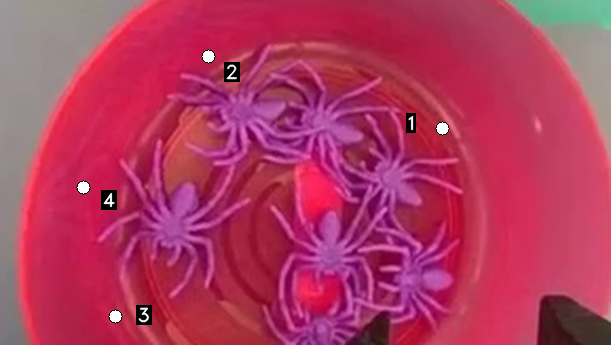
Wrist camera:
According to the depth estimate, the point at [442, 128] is 171mm from the camera.
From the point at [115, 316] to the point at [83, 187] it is 32mm.
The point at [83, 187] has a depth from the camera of 139mm.
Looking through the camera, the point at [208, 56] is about 154mm away.
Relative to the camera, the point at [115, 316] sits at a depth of 153mm.
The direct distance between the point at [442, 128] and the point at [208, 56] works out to 60mm.
